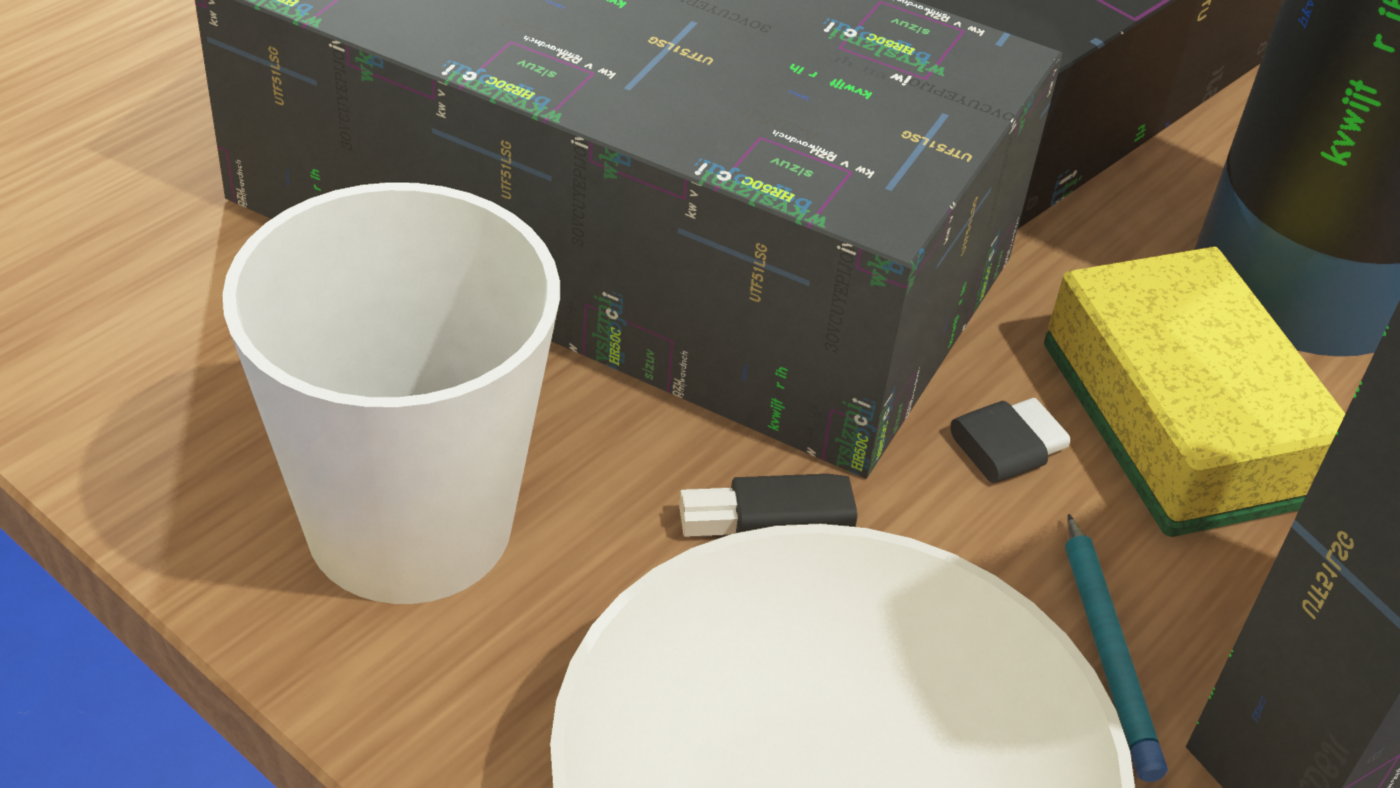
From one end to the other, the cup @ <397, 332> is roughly 10.8 cm.
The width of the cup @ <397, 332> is 7.5 cm.
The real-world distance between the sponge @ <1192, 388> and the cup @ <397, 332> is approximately 22.8 cm.
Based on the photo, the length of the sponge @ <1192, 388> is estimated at 9.0 cm.
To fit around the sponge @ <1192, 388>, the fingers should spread 6.2 cm.
